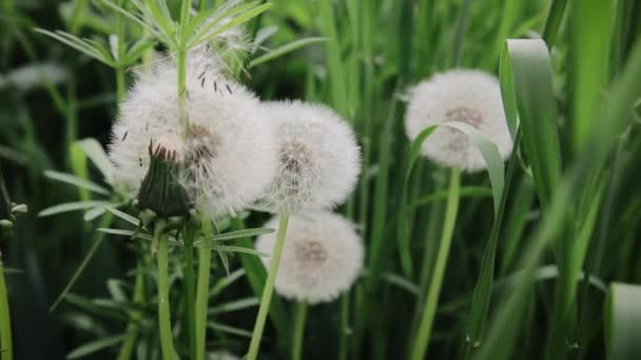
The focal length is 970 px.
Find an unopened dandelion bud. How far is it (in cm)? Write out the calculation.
Location: (162, 186)
Endpoints: (161, 144), (163, 218)
Apparent size = sqrt((163 - 161)^2 + (218 - 144)^2) = 74 px
True size ≈ 2.4 cm
Depth = focal length * true size / apparent size = 970 * 2.4 / 74 = 31.5 cm
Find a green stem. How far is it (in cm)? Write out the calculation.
Location: (182, 87)
Endpoints: (181, 48), (183, 137)
Apparent size = sqrt((183 - 181)^2 + (137 - 48)^2) = 89 px
True size ≈ 2.9 cm
Depth = focal length * true size / apparent size = 970 * 2.9 / 89 = 31.6 cm
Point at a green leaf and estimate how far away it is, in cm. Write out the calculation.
Location: (533, 111)
Endpoints: (519, 41), (548, 205)
Apparent size = sqrt((548 - 519)^2 + (205 - 41)^2) = 167 px
True size ≈ 5.9 cm
Depth = focal length * true size / apparent size = 970 * 5.9 / 167 = 34.3 cm
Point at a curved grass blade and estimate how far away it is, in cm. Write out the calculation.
Location: (412, 159)
Endpoints: (399, 252), (485, 136)
Apparent size = sqrt((485 - 399)^2 + (252 - 136)^2) = 144 px
True size ≈ 5.3 cm
Depth = focal length * true size / apparent size = 970 * 5.3 / 144 = 35.7 cm
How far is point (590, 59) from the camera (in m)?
0.34
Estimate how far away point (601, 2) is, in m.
0.33
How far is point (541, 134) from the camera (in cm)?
34.1
